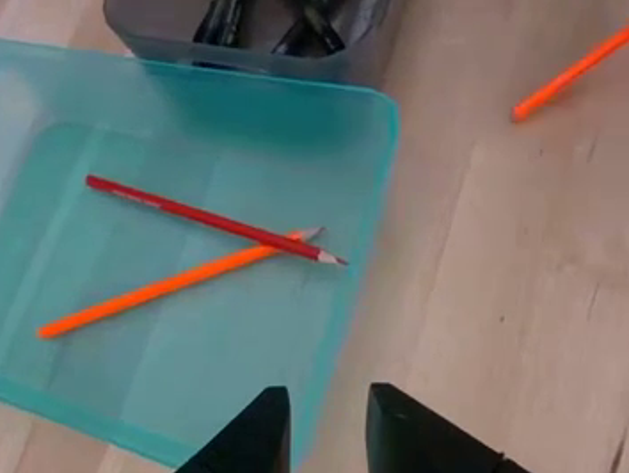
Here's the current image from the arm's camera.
Relative to the jaws and in their own frame, the orange stick at (x=557, y=84) is 15 cm to the right, 7 cm up and 24 cm forward.
The end effector reaches the red pencil at (x=103, y=185) with its fingertips after moving 11 cm to the left, 1 cm up and 26 cm forward.
Lining my fingers up with the orange pencil at (x=249, y=256) takes a sideways move of 2 cm to the left.
Along the tool axis, the orange pencil at (x=249, y=256) sits beyond the tool tip by 22 cm.
